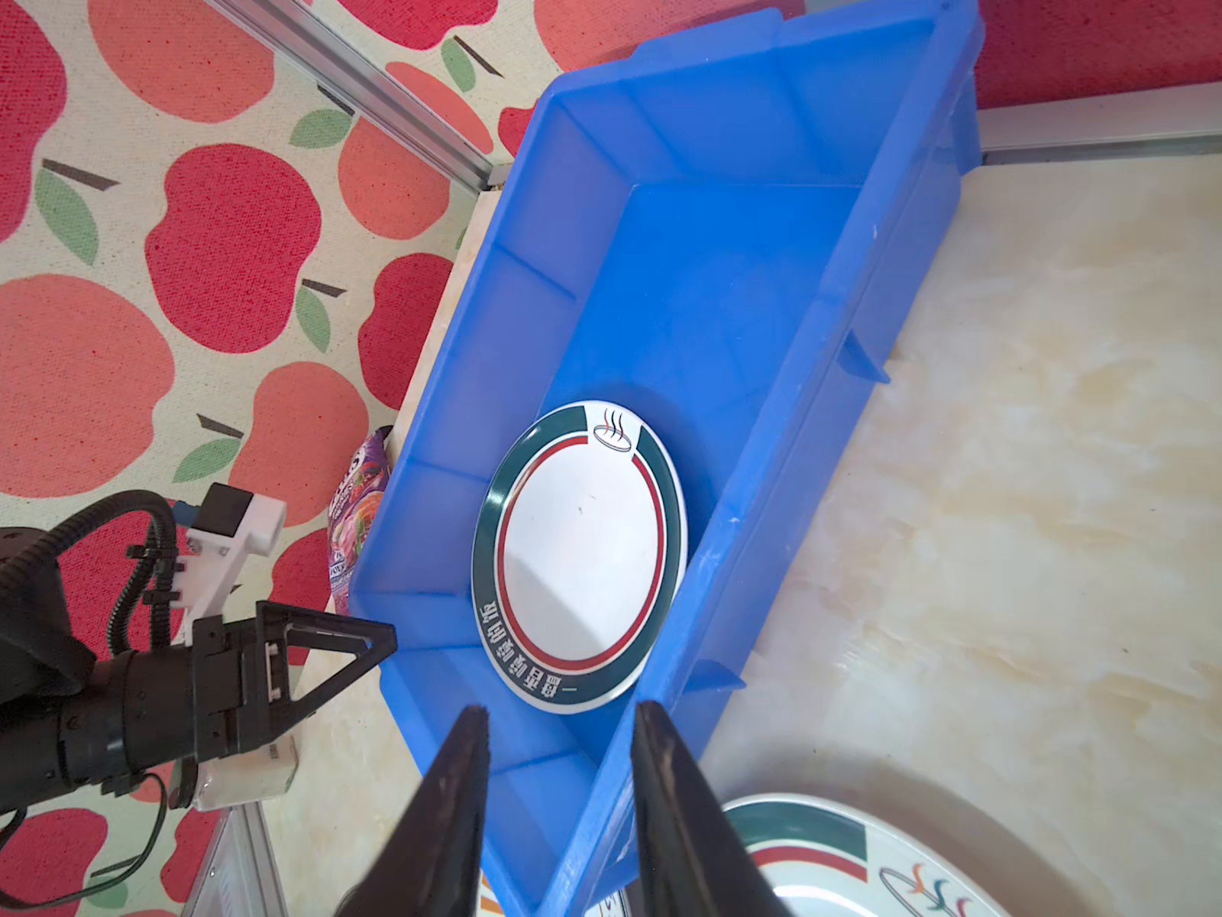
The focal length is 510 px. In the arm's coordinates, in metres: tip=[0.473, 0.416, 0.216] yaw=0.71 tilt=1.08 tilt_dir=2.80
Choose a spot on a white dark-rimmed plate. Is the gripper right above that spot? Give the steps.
White dark-rimmed plate: pixel (583, 517)
Going straight down, the gripper lands at: (851, 697)
Error right in the image ~ -0.134 m
Error up in the image ~ 0.097 m
Image right, in the arm's axes = (cos(yaw), sin(yaw)) = (cos(0.71), sin(0.71)) = (0.758, 0.652)
Image up, in the arm's axes = (-sin(yaw), cos(yaw)) = (-0.652, 0.758)
Move = error right * image right + error up * image up = -0.134 * (0.758, 0.652) + 0.097 * (-0.652, 0.758) = (-0.165, -0.014) m
Goal = tip + move = (0.473, 0.416) + (-0.165, -0.014) = (0.308, 0.402) m
Distance to move = sqrt((-0.165)**2 + (-0.014)**2) = 0.166 m
Lined up (within 0.02 m)? 0.166 >= 0.02, so no
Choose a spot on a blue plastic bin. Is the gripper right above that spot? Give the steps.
Blue plastic bin: pixel (730, 202)
Going straight down, the gripper lands at: (851, 697)
Error right in the image ~ -0.010 m
Error up in the image ~ 0.267 m
Image right, in the arm's axes = (cos(yaw), sin(yaw)) = (cos(0.71), sin(0.71)) = (0.758, 0.652)
Image up, in the arm's axes = (-sin(yaw), cos(yaw)) = (-0.652, 0.758)
Move = error right * image right + error up * image up = -0.010 * (0.758, 0.652) + 0.267 * (-0.652, 0.758) = (-0.182, 0.196) m
Goal = tip + move = (0.473, 0.416) + (-0.182, 0.196) = (0.291, 0.612) m
Distance to move = sqrt((-0.182)**2 + 0.196**2) = 0.267 m
Lined up (within 0.02 m)? 0.267 >= 0.02, so no
